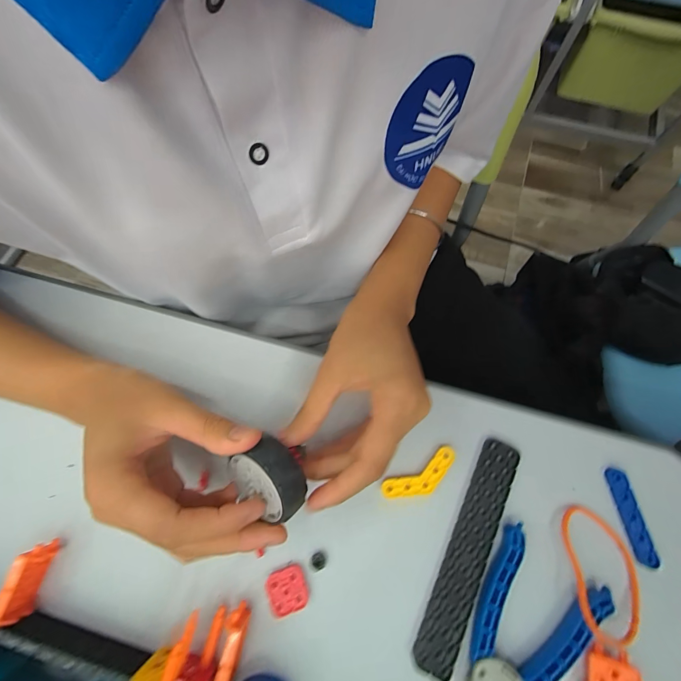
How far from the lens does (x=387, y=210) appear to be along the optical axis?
0.23 metres

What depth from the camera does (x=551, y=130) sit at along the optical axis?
117.4cm

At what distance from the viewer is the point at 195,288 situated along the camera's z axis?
0.25 metres

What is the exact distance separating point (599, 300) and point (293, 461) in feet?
1.96

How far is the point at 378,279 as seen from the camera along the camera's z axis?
246 millimetres

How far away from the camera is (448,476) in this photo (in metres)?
0.24

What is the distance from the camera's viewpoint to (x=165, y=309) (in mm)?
289

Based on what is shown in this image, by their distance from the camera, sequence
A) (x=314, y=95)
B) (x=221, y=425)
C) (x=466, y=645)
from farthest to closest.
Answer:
(x=466, y=645) → (x=221, y=425) → (x=314, y=95)

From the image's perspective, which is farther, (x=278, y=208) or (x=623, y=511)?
(x=623, y=511)

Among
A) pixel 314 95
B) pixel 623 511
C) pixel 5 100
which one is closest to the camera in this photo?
pixel 5 100

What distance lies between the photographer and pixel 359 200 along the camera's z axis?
0.717 feet

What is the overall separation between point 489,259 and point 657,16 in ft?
2.00

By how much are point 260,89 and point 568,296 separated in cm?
63.0

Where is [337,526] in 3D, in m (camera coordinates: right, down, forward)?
(-0.002, 0.130, 0.236)

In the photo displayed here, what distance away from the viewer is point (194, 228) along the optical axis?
0.19m

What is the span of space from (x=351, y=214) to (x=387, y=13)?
99mm

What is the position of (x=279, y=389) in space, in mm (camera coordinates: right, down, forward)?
(-48, 39, 265)

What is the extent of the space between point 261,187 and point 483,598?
28.9cm

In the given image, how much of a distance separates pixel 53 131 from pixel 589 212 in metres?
1.25

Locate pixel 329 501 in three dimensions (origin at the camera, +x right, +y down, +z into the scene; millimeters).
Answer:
(-6, 90, 189)

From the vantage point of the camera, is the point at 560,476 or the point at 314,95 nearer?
the point at 314,95

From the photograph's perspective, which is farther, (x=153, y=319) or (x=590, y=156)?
(x=590, y=156)

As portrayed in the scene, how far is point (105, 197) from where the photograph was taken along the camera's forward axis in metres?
0.17
